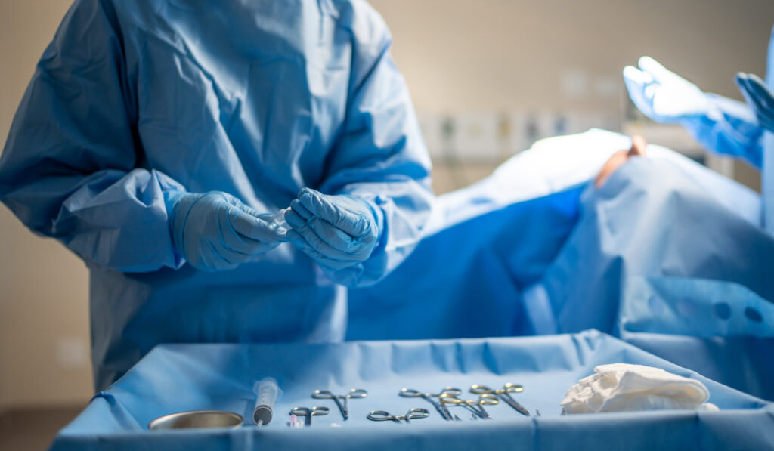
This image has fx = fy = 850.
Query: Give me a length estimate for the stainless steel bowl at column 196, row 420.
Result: approx. 4.0 inches
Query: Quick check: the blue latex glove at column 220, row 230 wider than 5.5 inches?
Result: no
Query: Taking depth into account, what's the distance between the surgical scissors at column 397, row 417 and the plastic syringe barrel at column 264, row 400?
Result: approx. 6.2 inches
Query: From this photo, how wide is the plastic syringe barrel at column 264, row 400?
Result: approx. 0.9 inches
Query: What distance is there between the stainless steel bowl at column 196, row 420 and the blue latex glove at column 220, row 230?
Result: approx. 9.7 inches
